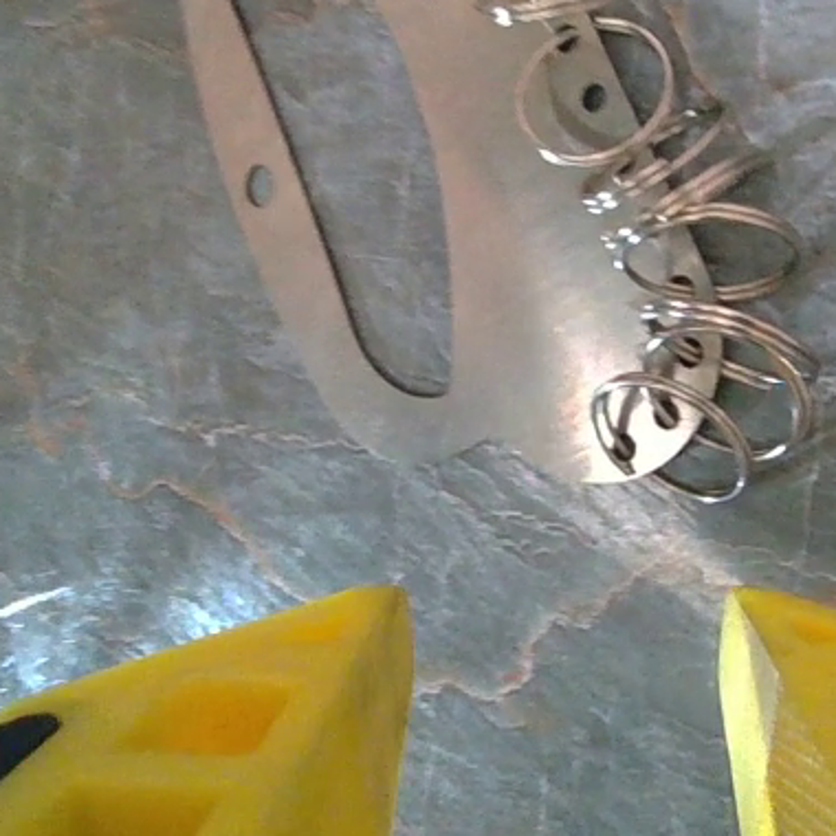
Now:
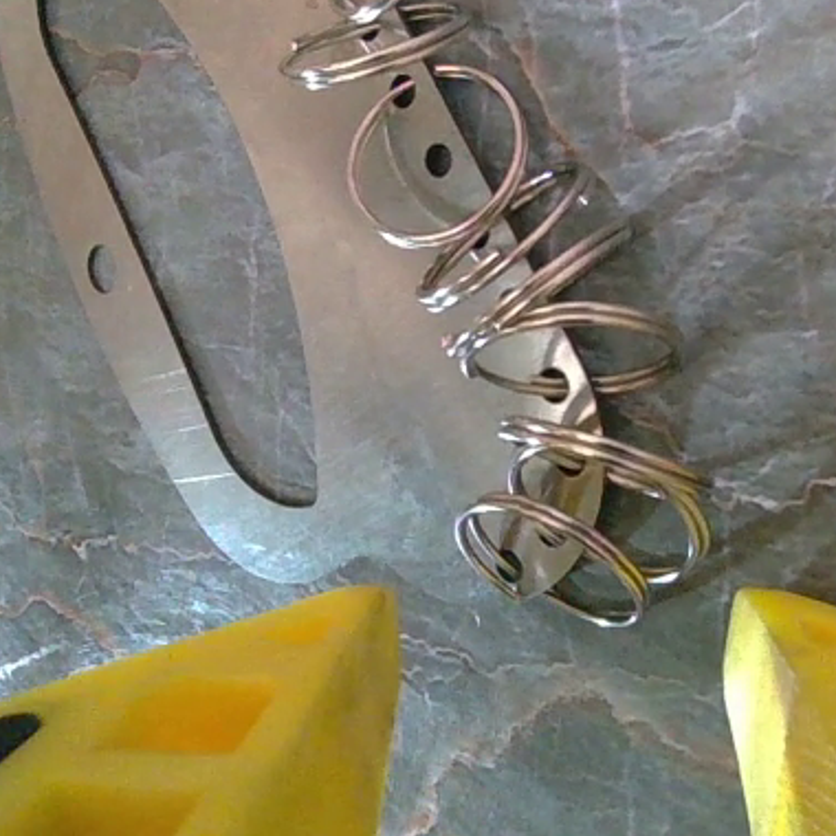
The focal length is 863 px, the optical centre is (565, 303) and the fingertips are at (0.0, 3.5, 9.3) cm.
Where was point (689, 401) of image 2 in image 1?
[796, 309]
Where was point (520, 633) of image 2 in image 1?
[625, 510]
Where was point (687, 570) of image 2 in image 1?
[784, 451]
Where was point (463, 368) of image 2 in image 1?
[616, 263]
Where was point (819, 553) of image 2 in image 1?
out of view
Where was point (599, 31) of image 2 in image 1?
out of view
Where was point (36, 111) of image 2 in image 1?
[210, 46]
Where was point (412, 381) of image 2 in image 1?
[549, 288]
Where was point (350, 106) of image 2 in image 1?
[523, 46]
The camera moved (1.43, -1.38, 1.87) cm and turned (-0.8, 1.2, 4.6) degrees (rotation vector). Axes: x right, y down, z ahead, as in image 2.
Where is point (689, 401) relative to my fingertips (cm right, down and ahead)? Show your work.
Match in image 1: (796, 309)
Lens distortion: small
Without the rotation = (796, 309) rotated by (0.8, -1.2, -4.6) degrees = (776, 279)
Shift in y = 279 - 401 = -122 px
Pixels from centre = 279 - 303 = -24 px
Depth = (focal length * move down - pixels from centre * move ahead) / shift = (863 * (-1.38) - (-24) * 1.87) / (-122) = (-1190.94 - (-44.88)) / (-122) = -1146.06 / (-122) = 9.4 cm
Right of the camera = (x - centre x) * depth / focal length = (689 - 565) * 9.4 / 863 = 1.4 cm
Down from the camera = (y - centre y) * depth / focal length = (401 - 303) * 9.4 / 863 = 1.1 cm
Offset = (right, down, depth) - fingertips = (1.4, 1.1, 9.4) - (0.0, 3.5, 9.3) = (1.4, -2.4, 0.1) cm
Would the fingertips close on that exact spot? no
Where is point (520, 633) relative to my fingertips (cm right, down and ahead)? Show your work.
Match in image 1: (625, 510)
Lens distortion: small
Without the rotation = (625, 510) rotated by (0.8, -1.2, -4.6) degrees = (623, 492)
Shift in y = 492 - 633 = -141 px
Pixels from centre = 492 - 303 = 189 px
Depth = (focal length * move down - pixels from centre * move ahead) / shift = (863 * (-1.38) - 189 * 1.87) / (-141) = (-1190.94 - 353.43) / (-141) = -1544.37 / (-141) = 11.0 cm
Right of the camera = (x - centre x) * depth / focal length = (520 - 565) * 11.0 / 863 = -0.6 cm
Down from the camera = (y - centre y) * depth / focal length = (633 - 303) * 11.0 / 863 = 4.2 cm
Offset = (right, down, depth) - fingertips = (-0.6, 4.2, 11.0) - (0.0, 3.5, 9.3) = (-0.6, 0.7, 1.7) cm
Would the fingertips close on that exact spot? maybe
